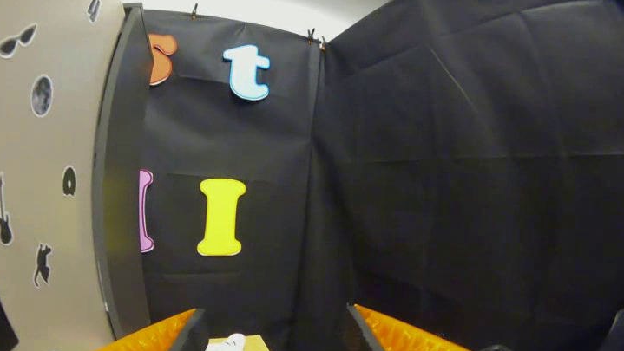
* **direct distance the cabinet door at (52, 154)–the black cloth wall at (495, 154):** 0.724 m
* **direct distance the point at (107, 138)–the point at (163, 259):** 0.637 m
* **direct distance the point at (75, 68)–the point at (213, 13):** 0.940 m
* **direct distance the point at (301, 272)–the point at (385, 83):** 0.845 m
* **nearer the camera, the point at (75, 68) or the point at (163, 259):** The point at (75, 68)
